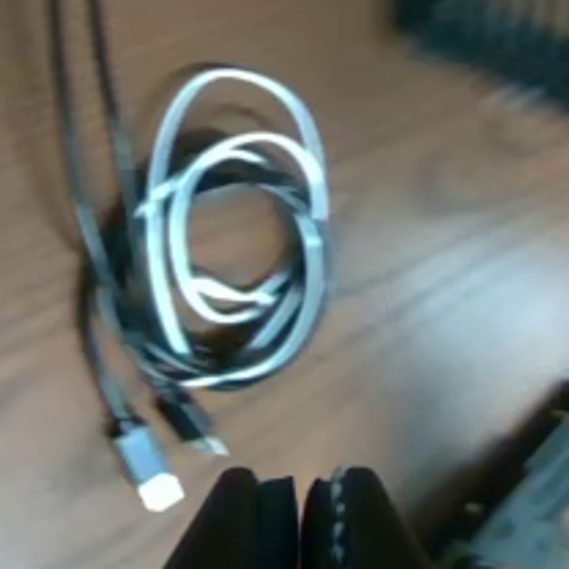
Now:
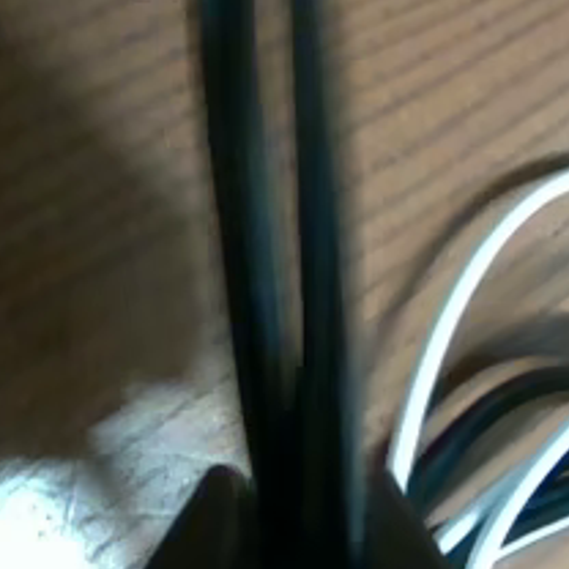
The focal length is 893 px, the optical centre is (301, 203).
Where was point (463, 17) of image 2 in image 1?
[177, 11]
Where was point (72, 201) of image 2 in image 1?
[48, 45]
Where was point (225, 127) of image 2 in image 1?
[95, 32]
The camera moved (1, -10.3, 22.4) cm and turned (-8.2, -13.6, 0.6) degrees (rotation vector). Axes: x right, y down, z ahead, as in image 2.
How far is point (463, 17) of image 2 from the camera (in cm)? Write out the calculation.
Same point in image 1: (177, 11)
Lens distortion: small
Without the rotation = (177, 11) rotated by (8.2, 13.6, -0.6) degrees = (387, -127)
Shift in y = -127 - 17 = -144 px
Pixels from centre = -127 - 203 = -330 px
Depth = (focal length * move down - pixels from centre * move ahead) / shift = (893 * (-10.3) - (-330) * 22.4) / (-144) = (-9197.9 - (-7392)) / (-144) = -1805.9 / (-144) = 12.5 cm
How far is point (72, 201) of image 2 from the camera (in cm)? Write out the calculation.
Same point in image 1: (48, 45)
Lens distortion: small
Without the rotation = (48, 45) rotated by (8.2, 13.6, -0.6) degrees = (260, -81)
Shift in y = -81 - 201 = -282 px
Pixels from centre = -81 - 203 = -284 px
Depth = (focal length * move down - pixels from centre * move ahead) / shift = (893 * (-10.3) - (-284) * 22.4) / (-282) = (-9197.9 - (-6361.6)) / (-282) = -2836.3 / (-282) = 10.1 cm
